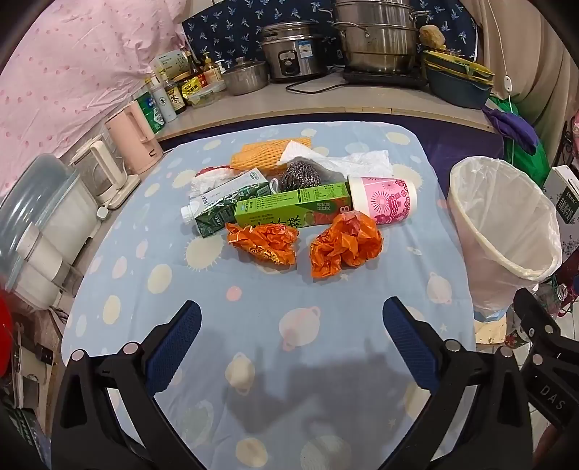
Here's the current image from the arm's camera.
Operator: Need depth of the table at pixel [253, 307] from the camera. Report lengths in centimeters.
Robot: 23.5 centimeters.
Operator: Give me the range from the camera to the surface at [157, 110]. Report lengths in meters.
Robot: 0.688 meters.
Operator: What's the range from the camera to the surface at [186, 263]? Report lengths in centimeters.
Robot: 29.1 centimeters.
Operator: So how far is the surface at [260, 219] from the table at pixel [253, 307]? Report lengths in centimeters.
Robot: 11.1 centimeters.
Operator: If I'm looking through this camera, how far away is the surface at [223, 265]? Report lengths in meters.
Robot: 0.276 meters.
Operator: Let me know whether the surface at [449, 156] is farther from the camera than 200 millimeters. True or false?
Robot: True.
